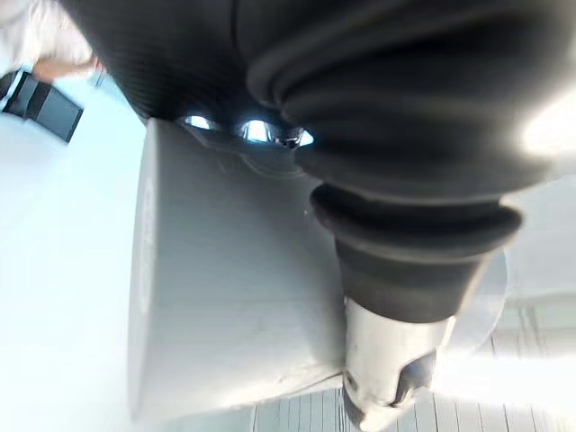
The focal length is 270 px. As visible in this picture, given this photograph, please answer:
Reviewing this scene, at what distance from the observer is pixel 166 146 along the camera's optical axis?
0.075m

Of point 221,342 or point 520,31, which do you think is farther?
point 221,342

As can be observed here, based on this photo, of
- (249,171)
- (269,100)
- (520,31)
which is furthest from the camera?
(249,171)

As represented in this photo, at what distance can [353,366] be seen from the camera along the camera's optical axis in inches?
3.16

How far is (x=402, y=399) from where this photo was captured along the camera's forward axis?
7.9cm

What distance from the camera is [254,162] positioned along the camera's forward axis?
3.29 inches

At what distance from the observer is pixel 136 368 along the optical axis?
0.066 meters

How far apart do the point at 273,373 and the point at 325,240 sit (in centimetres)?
3.9

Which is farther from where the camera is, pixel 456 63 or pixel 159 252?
pixel 159 252

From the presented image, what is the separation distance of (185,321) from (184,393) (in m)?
0.017

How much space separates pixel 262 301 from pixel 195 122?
0.198 feet

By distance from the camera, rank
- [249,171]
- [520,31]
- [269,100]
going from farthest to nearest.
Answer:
[249,171] > [269,100] > [520,31]

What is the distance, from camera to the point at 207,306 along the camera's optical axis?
65 mm

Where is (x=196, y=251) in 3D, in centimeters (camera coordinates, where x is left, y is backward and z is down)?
(2.4, -6.7, 0.7)

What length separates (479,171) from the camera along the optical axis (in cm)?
4.5

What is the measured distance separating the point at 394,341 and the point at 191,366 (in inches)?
1.94

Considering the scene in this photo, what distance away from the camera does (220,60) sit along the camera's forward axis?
6.1 cm

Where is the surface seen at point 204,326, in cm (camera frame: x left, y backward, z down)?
(2.1, -6.4, 2.4)

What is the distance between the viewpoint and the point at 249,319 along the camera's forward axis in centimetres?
6.8

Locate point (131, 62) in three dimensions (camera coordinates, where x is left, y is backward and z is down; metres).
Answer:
(0.038, -0.063, -0.038)

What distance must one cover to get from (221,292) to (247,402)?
0.031 meters
